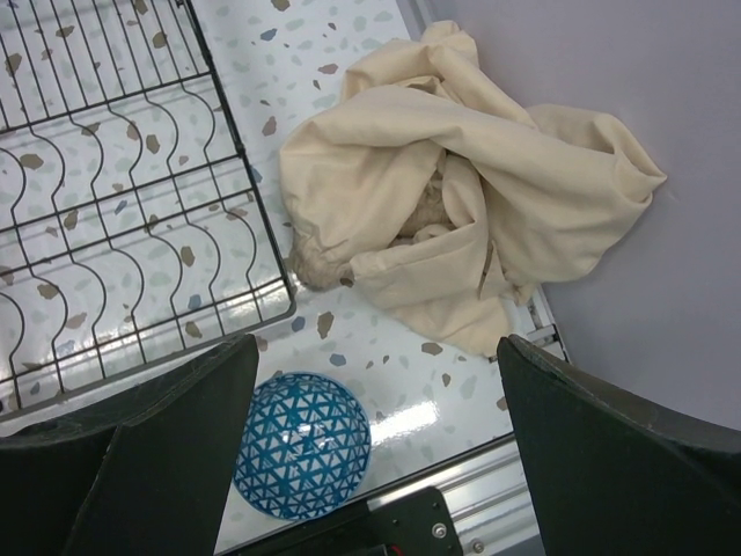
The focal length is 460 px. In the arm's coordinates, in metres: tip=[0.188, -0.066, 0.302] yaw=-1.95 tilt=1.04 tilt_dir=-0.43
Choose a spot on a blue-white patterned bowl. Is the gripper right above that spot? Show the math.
Blue-white patterned bowl: at (303, 444)
Going straight down, the gripper lands at: (350, 354)
Gap right in the picture ≈ -0.037 m
Gap up in the picture ≈ -0.070 m
Picture right, in the arm's axes = (cos(yaw), sin(yaw)) = (cos(-1.95), sin(-1.95)) = (-0.370, -0.929)
Picture up, in the arm's axes = (-sin(yaw), cos(yaw)) = (0.929, -0.370)
Move = gap right × picture right + gap up × picture up = -0.037 × (-0.370, -0.929) + (-0.070) × (0.929, -0.370) = (-0.051, 0.060) m
New position = tip + move = (0.188, -0.066) + (-0.051, 0.060) = (0.137, -0.006) m
Distance to move = √((-0.051)² + 0.060²) = 0.079 m
Lined up (within 0.02 m)? 0.079 ≥ 0.02, so no
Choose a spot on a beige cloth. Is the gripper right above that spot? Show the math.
Beige cloth: at (463, 219)
Going straight down, the gripper lands at: (350, 354)
Gap right in the picture ≈ 0.085 m
Gap up in the picture ≈ 0.105 m
Picture right, in the arm's axes = (cos(yaw), sin(yaw)) = (cos(-1.95), sin(-1.95)) = (-0.370, -0.929)
Picture up, in the arm's axes = (-sin(yaw), cos(yaw)) = (0.929, -0.370)
Move = gap right × picture right + gap up × picture up = 0.085 × (-0.370, -0.929) + 0.105 × (0.929, -0.370) = (0.066, -0.118) m
New position = tip + move = (0.188, -0.066) + (0.066, -0.118) = (0.254, -0.184) m
Distance to move = √(0.066² + (-0.118)²) = 0.135 m
Lined up (within 0.02 m)? 0.135 ≥ 0.02, so no
